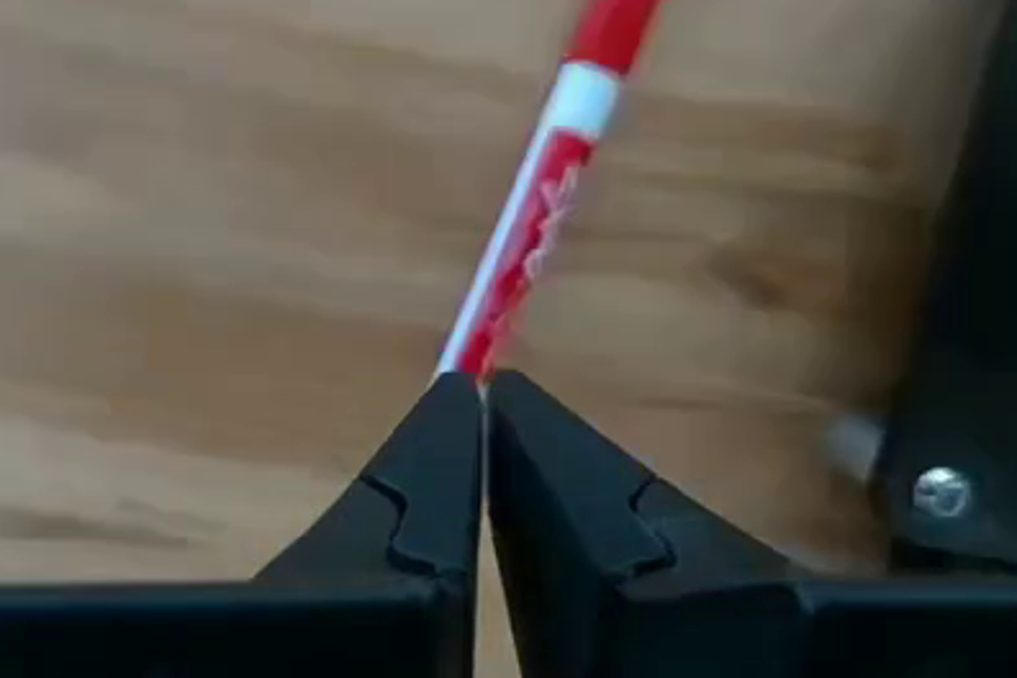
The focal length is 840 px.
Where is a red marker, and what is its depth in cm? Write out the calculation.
Location: (584, 93)
Edge pixels: (552, 86), (613, 112)
Span in the image = sqrt((613 - 552)^2 + (112 - 86)^2) = 66 px
Actual span ≈ 1.2 cm
Depth = focal length * actual span / span in the image = 840 * 1.2 / 66 = 15.3 cm
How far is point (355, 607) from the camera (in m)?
0.035
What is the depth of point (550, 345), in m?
0.164
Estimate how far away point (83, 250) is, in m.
0.153
